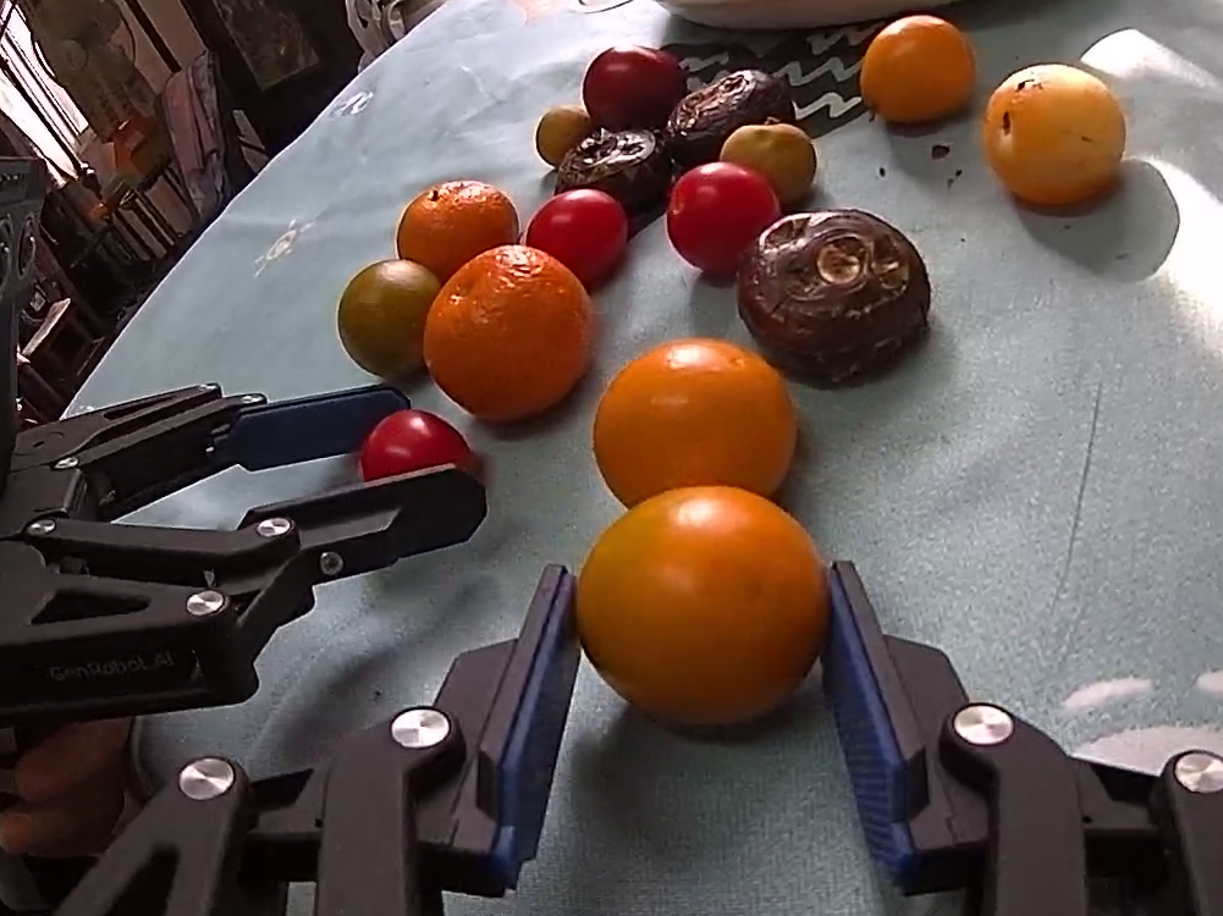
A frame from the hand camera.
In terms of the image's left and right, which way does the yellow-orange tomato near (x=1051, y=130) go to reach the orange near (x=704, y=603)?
left

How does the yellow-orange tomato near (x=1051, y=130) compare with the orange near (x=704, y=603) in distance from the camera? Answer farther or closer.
farther

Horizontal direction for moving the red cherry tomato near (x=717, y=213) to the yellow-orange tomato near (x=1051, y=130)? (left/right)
right

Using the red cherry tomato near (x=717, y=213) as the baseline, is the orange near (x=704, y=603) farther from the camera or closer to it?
closer

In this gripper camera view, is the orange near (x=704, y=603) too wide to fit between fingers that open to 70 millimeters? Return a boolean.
False

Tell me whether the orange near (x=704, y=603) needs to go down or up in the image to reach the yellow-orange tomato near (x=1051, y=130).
up

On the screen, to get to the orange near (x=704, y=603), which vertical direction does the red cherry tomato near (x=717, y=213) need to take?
down

